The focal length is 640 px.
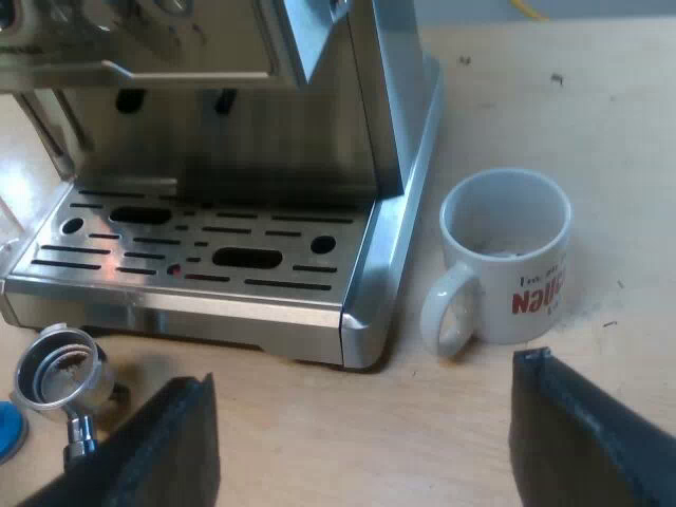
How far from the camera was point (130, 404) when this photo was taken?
0.489m

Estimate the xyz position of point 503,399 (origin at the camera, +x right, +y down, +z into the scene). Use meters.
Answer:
(0.104, 0.090, 0.435)

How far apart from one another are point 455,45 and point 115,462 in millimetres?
692

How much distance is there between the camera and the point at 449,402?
1.447 feet

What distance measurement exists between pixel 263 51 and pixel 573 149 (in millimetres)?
364

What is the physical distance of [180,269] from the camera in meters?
0.489

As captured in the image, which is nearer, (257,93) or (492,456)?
(492,456)

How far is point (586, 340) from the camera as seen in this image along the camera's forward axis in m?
0.452

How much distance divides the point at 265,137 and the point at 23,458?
295 millimetres

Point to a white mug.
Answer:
(507, 259)

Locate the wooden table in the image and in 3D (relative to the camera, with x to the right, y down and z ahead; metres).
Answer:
[592,127], at (0.220, -0.125, 0.586)

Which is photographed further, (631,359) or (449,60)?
(449,60)

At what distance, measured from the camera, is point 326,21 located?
32.7 cm

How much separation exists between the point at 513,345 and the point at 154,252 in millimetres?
280

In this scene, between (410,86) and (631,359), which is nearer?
(631,359)

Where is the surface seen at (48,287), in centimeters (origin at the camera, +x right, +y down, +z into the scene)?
(-23.2, 1.7, 50.4)

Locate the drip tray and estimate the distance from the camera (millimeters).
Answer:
(190, 254), 497 millimeters

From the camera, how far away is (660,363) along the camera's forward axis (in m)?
0.431

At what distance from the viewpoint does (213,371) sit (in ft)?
1.615

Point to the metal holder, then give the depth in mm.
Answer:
[61,372], 460 mm

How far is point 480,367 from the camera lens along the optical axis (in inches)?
17.88
